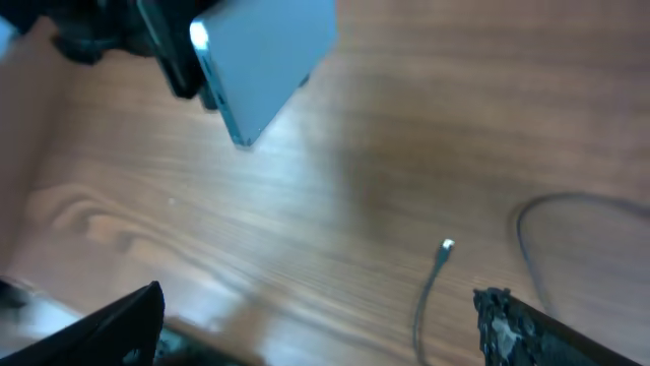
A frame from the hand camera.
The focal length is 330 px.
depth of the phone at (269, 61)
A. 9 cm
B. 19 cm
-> B.
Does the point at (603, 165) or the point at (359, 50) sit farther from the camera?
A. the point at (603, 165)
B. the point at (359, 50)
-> B.
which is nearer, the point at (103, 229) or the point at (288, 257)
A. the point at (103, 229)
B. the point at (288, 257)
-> B.
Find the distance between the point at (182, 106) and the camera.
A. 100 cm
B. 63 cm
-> B.
